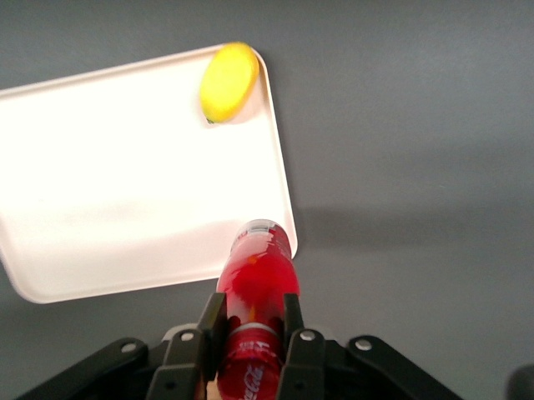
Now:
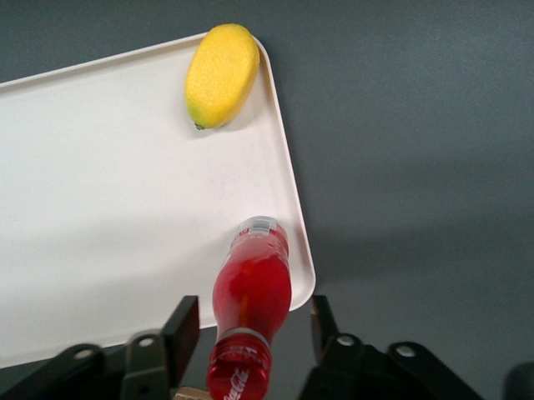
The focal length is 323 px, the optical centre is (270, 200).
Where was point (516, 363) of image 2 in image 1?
[453, 317]
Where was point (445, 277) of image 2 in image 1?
[402, 248]
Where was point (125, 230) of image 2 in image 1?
[149, 200]
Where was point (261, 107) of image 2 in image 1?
[259, 106]
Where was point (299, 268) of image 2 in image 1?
hidden
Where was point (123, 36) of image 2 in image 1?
[151, 45]
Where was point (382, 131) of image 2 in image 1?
[356, 129]
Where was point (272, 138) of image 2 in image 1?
[267, 131]
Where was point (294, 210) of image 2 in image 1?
[283, 189]
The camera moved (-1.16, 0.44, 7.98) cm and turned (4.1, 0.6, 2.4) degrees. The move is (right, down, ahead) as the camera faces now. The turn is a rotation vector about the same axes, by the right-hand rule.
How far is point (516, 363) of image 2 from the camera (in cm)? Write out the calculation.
Same point in image 1: (453, 317)
Lens distortion: small
Without the rotation = (453, 317) rotated by (-4.1, -0.6, -2.4) degrees = (459, 335)
Shift in x = 459 - 516 = -57 px
Pixels from centre = 459 - 270 = 189 px
Depth = (focal length * move right - pixels from centre * move ahead) / shift = (323 * (-1.16) - 189 * 7.98) / (-57) = (-374.68 - 1508.22) / (-57) = -1882.9 / (-57) = 33.0 cm
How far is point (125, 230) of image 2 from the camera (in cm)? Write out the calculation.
Same point in image 1: (149, 200)
Lens distortion: small
Without the rotation = (149, 200) rotated by (-4.1, -0.6, -2.4) degrees = (145, 228)
Shift in x = 145 - 125 = 20 px
Pixels from centre = 145 - 270 = -125 px
Depth = (focal length * move right - pixels from centre * move ahead) / shift = (323 * (-1.16) - (-125) * 7.98) / 20 = (-374.68 - (-997.5)) / 20 = 622.82 / 20 = 31.1 cm
